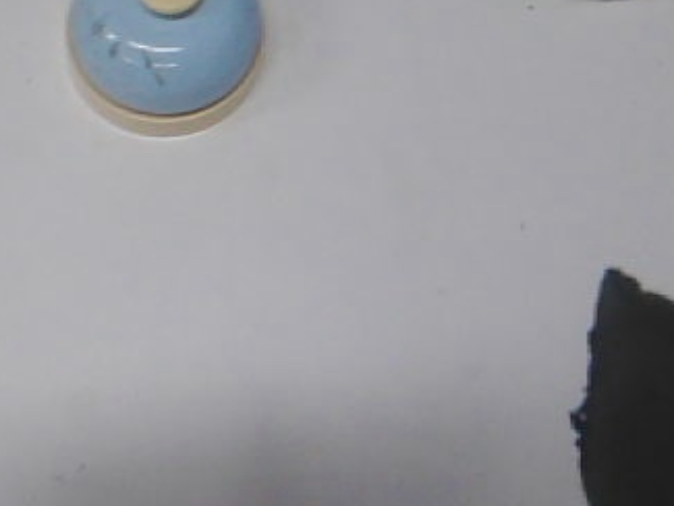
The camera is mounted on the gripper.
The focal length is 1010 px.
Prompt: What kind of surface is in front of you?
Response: It is a plain, pale grey or whitish surface with a few small specks on it.

Prompt: pixel column 660, row 169 or pixel column 142, row 486 nearer to camera
Response: Pixel column 142, row 486.

Prompt: Checking: how far is the bell at column 166, row 59 from pixel column 337, row 127? (Unit: mm) A rough figure will do.
Response: Approximately 64 mm.

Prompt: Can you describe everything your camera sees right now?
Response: A rounded, glossy light blue object with a cream base and a cream piece on top sits near the upper left, cut off by the top edge. A dark, rough-edged shape comes in from the lower right. Most of the view is an empty, pale surface with a few small marks.

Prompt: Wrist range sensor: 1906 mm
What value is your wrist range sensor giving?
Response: 1906 mm

Prompt: Depth of pixel column 175, row 351 from the viewer? (Unit: mm) A rough figure will do.
Response: Approximately 302 mm.

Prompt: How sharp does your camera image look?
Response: Slightly soft and grainy

Prompt: Which is nearer to us in this shot, pixel column 471, row 42 or the bell at column 166, row 59?
Response: The bell at column 166, row 59.

